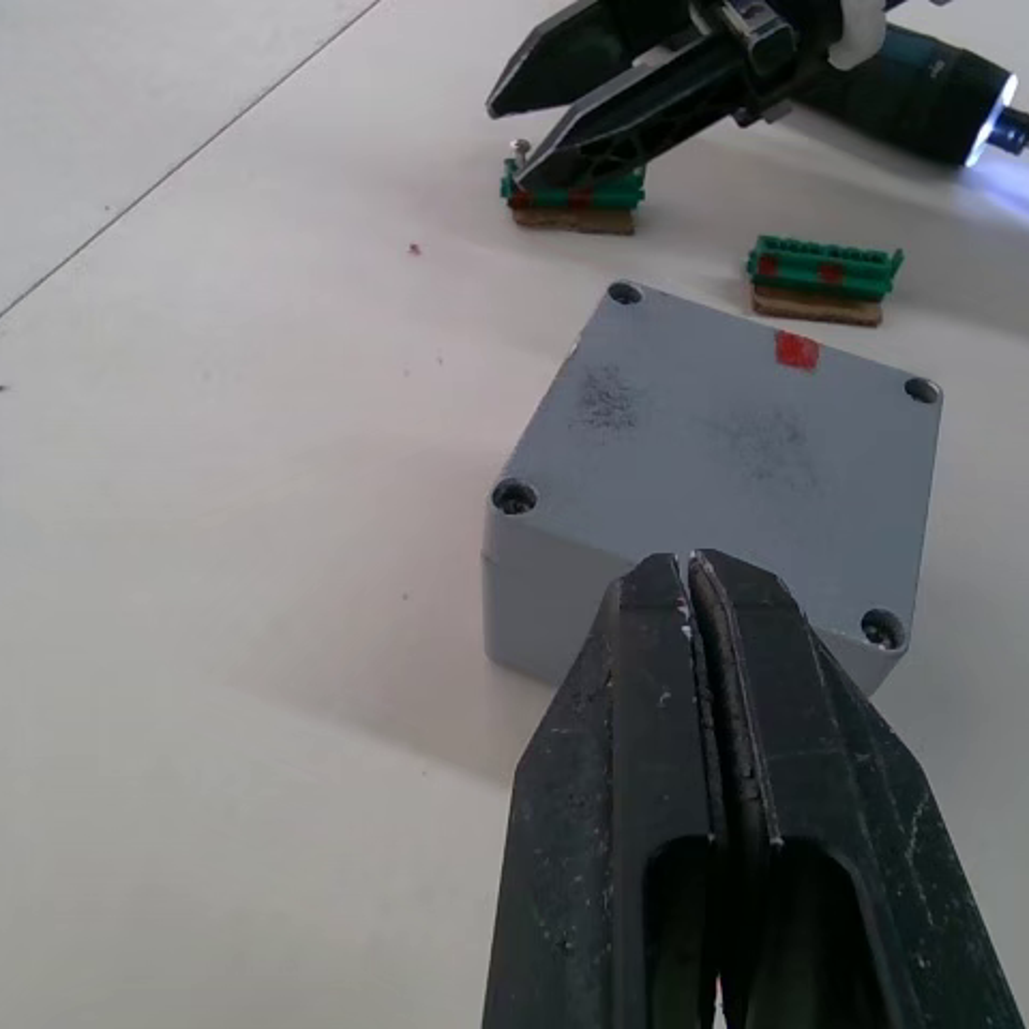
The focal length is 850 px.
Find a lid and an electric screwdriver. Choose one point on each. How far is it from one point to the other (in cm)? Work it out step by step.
Lid: pixel (766, 429), depth ≈ 15.1 cm
Electric screwdriver: pixel (925, 99), depth ≈ 29.1 cm
Offset across the image ≈ 15.2 cm
Depth offset = 29.1 - 15.1 = 14.0 cm
Distance = sqrt(offset across the image^2 + depth offset^2) = sqrt(15.2^2 + 14.0^2) = 20.7 cm
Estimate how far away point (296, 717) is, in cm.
15.5
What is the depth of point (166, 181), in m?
0.245
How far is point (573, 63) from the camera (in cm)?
24.3
